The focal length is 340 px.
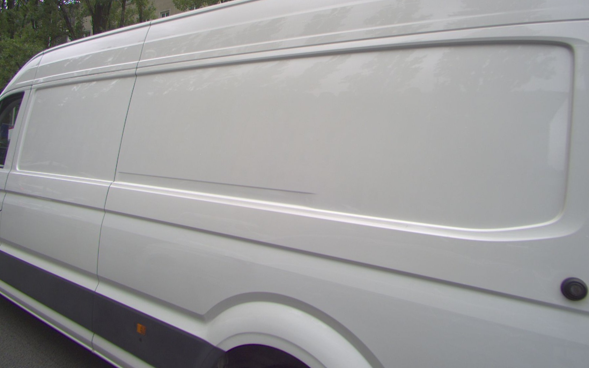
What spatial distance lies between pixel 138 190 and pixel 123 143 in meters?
0.35

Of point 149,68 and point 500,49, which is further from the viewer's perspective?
point 149,68

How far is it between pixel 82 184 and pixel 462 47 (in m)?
2.45

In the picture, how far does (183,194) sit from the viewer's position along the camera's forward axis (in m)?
1.78

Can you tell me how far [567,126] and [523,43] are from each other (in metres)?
0.33

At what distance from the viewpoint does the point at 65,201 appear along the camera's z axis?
2.46 m

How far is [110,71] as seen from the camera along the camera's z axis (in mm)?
2510

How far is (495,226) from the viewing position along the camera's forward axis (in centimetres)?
103

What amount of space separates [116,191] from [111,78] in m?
0.84

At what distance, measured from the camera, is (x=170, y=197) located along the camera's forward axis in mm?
1872

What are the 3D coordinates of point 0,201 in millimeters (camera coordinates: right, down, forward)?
(-2618, 153, 3072)

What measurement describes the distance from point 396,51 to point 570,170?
26.7 inches

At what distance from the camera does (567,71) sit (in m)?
1.16

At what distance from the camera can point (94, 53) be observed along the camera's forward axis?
2659 mm

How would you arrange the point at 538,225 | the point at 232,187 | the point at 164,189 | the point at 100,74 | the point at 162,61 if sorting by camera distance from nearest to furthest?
the point at 538,225, the point at 232,187, the point at 164,189, the point at 162,61, the point at 100,74

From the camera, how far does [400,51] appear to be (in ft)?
3.78

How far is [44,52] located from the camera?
319 cm

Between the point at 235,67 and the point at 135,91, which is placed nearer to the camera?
the point at 235,67

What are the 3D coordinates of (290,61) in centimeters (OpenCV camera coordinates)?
(-2, -50, 146)

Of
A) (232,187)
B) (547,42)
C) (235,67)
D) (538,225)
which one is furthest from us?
(235,67)

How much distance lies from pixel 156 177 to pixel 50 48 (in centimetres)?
207

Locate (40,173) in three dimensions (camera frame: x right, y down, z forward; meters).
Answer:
(-2.04, -0.08, 2.77)

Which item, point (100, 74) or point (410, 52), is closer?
point (410, 52)
